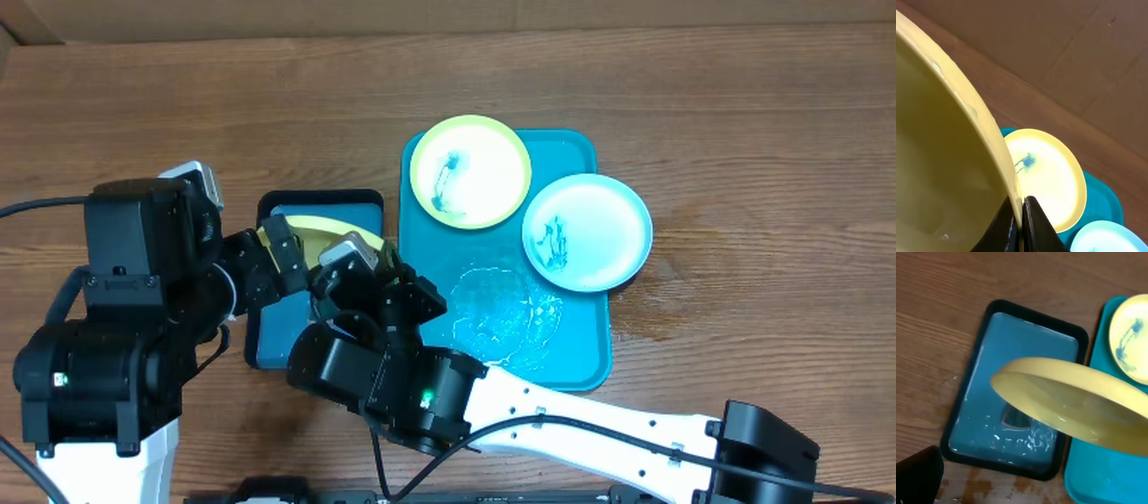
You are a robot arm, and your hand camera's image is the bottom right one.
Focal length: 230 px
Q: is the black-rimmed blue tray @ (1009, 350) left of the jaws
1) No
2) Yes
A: 2)
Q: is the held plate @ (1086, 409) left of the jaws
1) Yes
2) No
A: 2)
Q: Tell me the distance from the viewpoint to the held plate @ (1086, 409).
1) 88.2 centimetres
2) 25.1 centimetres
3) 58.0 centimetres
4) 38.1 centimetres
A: 2)
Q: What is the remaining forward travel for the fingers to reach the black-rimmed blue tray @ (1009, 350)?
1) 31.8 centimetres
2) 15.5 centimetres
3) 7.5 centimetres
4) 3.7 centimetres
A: 1)
